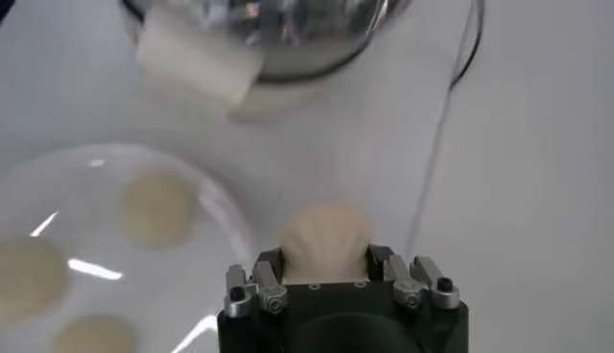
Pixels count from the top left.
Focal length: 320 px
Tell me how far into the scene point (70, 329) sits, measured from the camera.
34.2 cm
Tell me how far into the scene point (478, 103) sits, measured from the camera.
59.7 cm
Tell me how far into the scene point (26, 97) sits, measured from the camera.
34.4 cm
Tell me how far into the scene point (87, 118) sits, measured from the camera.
36.5 cm
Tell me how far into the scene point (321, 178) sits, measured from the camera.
47.7 cm
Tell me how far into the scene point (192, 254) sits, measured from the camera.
39.4 cm
